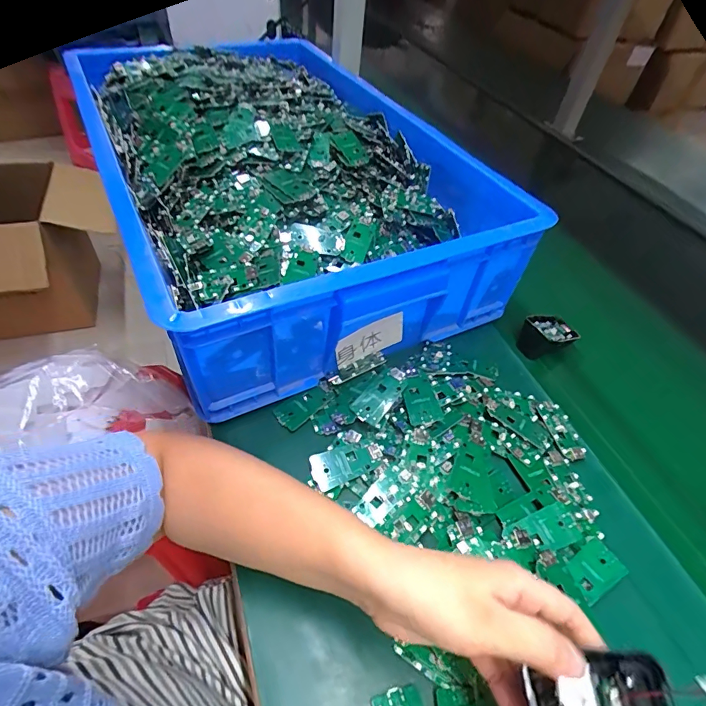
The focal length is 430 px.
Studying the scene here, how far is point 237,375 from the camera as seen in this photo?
384 millimetres

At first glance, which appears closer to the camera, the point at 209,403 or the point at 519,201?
the point at 209,403

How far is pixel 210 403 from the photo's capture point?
1.280 feet

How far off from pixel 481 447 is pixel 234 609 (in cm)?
31.4

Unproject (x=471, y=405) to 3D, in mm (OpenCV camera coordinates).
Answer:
(122, 55, 443)

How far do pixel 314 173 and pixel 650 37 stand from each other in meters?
1.954

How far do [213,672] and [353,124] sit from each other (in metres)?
0.673

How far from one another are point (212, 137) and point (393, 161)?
0.242 meters

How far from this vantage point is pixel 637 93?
6.176 feet

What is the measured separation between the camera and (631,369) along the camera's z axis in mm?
775

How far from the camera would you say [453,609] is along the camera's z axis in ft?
0.700

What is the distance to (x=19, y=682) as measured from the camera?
0.181m

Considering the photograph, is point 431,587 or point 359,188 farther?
point 359,188

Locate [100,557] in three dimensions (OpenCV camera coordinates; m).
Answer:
(-0.143, 0.116, 0.243)

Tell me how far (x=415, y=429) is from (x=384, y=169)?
369 millimetres

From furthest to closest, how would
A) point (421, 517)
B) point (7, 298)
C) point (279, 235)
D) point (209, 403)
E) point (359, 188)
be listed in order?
point (7, 298)
point (359, 188)
point (279, 235)
point (209, 403)
point (421, 517)

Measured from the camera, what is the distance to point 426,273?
386mm

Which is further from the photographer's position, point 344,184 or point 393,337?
point 344,184

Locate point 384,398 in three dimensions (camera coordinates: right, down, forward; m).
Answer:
(0.031, 0.044, 0.419)

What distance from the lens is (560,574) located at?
0.331 m

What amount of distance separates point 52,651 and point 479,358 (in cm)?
43.0

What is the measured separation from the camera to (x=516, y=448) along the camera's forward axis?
0.407 meters

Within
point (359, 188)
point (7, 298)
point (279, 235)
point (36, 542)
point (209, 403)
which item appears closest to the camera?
point (36, 542)
